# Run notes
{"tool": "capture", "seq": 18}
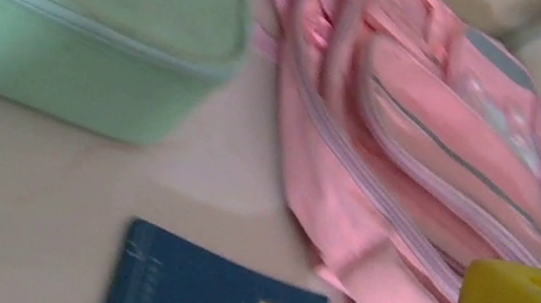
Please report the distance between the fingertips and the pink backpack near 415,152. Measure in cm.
About 31 centimetres
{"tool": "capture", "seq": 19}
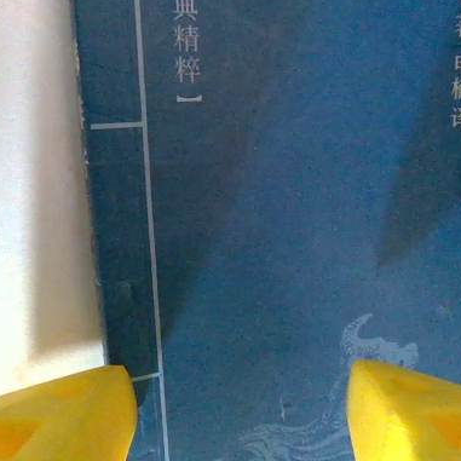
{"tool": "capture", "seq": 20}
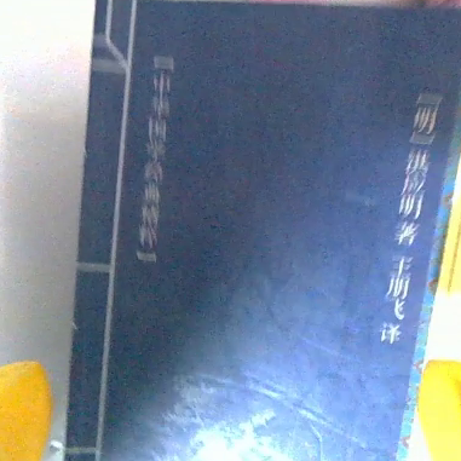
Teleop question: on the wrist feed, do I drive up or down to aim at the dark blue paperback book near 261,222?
Up
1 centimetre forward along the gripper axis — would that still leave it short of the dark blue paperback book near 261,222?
Yes
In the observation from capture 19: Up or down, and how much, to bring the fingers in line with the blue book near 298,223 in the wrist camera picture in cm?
Up by 3 centimetres
